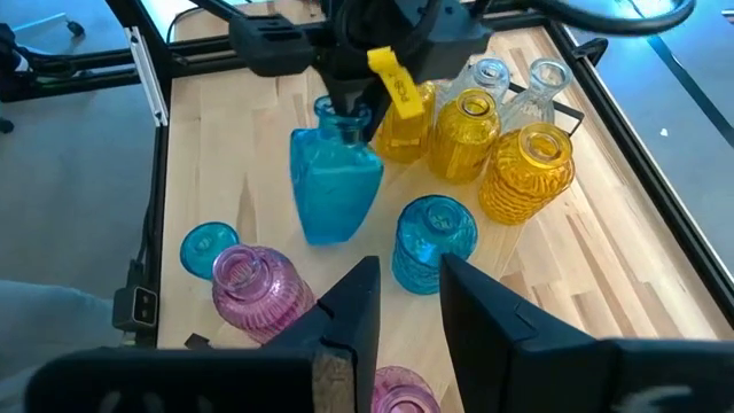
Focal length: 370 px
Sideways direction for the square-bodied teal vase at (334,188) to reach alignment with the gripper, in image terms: right.
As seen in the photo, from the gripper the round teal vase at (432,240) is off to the right.
